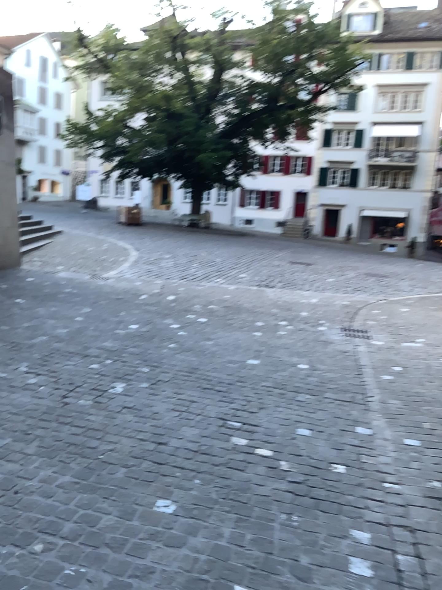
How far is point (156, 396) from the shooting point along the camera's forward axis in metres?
3.60

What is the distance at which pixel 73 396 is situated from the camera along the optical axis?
11.3 feet

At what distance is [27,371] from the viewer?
388 centimetres

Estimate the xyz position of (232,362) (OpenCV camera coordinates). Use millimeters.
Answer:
(113, 667, 4508)

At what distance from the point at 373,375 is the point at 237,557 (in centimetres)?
293

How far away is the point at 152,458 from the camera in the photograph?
2699mm

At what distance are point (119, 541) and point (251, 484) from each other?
785 millimetres

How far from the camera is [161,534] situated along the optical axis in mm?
2088

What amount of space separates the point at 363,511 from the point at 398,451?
2.60 feet

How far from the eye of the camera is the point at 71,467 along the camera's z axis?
2.54 m

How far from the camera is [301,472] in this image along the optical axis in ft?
8.95

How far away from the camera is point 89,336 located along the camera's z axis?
15.9 ft

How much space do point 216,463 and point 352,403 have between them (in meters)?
1.54

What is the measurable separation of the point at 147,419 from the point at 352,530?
144cm

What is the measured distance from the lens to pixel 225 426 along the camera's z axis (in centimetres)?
321

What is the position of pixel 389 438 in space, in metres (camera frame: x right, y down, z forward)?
(1.12, 0.99, 3.29)

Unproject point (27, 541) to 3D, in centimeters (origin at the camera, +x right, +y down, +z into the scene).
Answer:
(-77, 101, 197)
